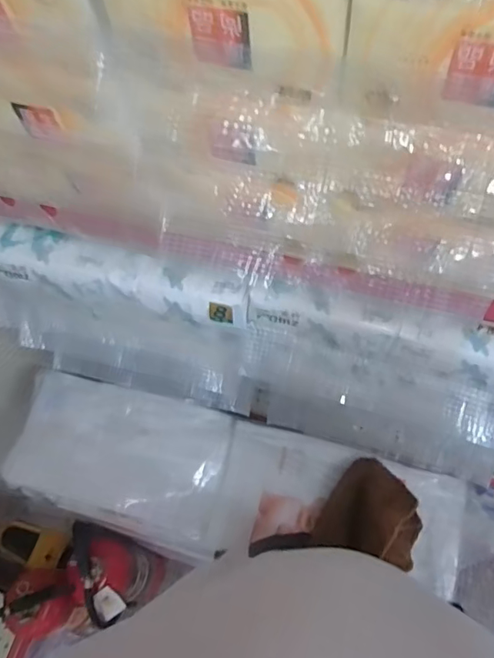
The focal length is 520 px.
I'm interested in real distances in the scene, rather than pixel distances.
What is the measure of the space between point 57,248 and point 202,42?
0.333 metres

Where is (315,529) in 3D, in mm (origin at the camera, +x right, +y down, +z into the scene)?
(105, 305, 786)

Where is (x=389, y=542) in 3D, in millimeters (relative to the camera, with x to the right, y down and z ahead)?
(205, 306, 739)

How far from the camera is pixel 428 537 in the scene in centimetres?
77.9

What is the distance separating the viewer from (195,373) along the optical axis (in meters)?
0.732

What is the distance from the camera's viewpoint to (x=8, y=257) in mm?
589

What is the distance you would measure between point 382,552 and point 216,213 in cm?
54.7

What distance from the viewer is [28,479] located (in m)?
0.890

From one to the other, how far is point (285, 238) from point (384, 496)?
1.552 feet

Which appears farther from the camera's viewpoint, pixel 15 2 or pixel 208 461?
pixel 208 461

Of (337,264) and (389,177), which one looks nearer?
(389,177)

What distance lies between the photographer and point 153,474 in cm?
87.3

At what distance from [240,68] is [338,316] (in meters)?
0.268

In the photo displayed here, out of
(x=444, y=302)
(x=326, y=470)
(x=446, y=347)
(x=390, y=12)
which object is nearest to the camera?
(x=390, y=12)

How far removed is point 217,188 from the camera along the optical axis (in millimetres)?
449

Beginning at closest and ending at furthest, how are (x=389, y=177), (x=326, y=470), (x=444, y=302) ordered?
(x=389, y=177) → (x=444, y=302) → (x=326, y=470)

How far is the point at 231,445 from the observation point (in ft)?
2.863

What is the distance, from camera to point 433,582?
75.9 cm

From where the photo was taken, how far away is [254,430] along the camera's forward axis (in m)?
0.874

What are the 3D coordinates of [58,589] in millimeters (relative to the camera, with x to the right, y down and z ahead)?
(-355, 494, 995)

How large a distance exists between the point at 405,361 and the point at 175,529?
502 millimetres

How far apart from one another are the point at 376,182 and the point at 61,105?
24.4 cm

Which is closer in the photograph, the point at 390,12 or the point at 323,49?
the point at 390,12
